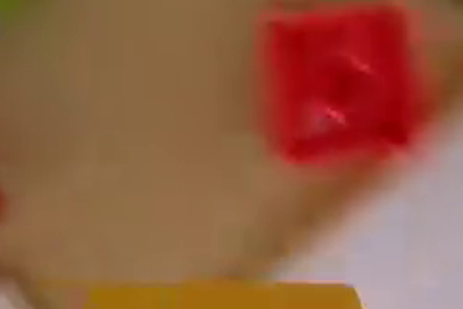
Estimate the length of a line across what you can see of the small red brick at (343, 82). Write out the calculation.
True size ≈ 3.4 cm
Edges: (336, 4), (351, 160)
Apparent size = √((351 - 336)² + (160 - 4)²) = 157 px
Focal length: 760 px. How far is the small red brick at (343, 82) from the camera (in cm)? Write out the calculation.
Distance from the camera = focal length × true size / apparent size = 760 × 3.4 / 157 = 16.5 cm
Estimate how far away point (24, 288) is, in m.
0.186
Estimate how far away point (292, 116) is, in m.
0.165
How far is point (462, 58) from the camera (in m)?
0.178
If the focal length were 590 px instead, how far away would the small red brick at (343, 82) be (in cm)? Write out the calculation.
Distance from the camera = focal length × true size / apparent size = 590 × 3.4 / 157 = 12.8 cm
